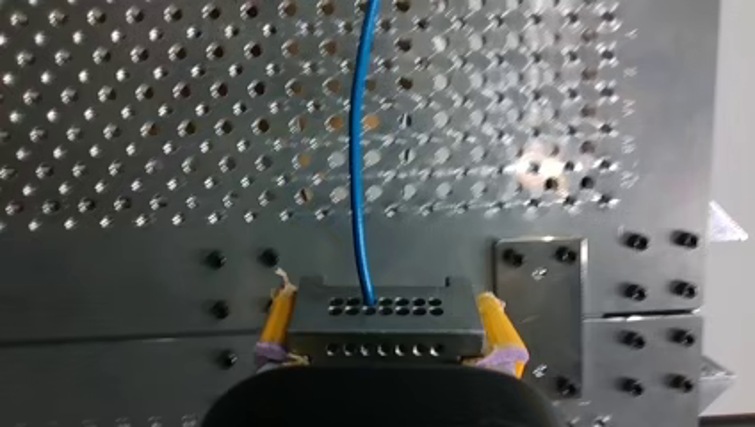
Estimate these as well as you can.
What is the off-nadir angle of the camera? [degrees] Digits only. 8
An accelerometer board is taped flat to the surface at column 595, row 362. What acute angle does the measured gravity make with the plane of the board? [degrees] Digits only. 90
